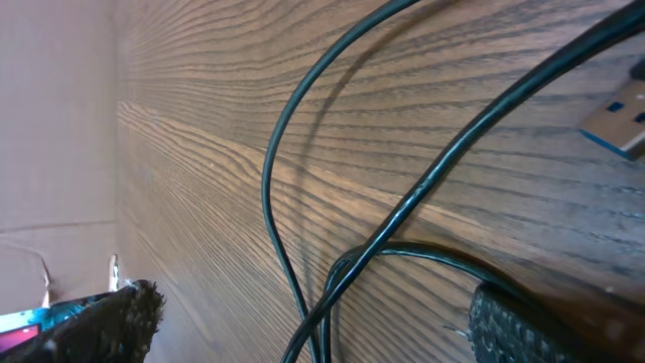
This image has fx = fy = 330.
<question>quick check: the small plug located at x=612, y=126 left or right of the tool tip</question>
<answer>Right.</answer>
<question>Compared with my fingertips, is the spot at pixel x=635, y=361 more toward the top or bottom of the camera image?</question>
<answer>Bottom.</answer>
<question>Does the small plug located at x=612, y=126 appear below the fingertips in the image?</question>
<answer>No.</answer>
